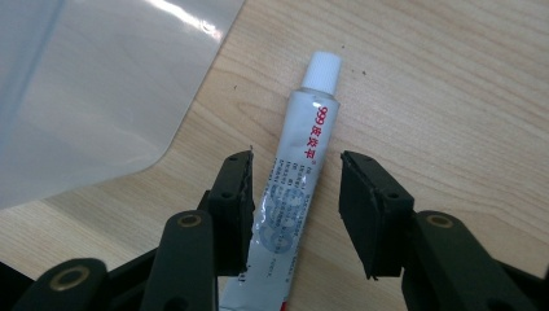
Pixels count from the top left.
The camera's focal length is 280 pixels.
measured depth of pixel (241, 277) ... 12.7 centimeters.
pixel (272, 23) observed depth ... 13.3 centimeters.
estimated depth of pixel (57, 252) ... 14.6 centimeters.
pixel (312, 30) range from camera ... 13.2 centimeters.
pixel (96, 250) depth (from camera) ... 14.5 centimeters.
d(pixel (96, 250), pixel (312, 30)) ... 15.5 centimeters.
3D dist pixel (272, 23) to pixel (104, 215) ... 12.8 centimeters.
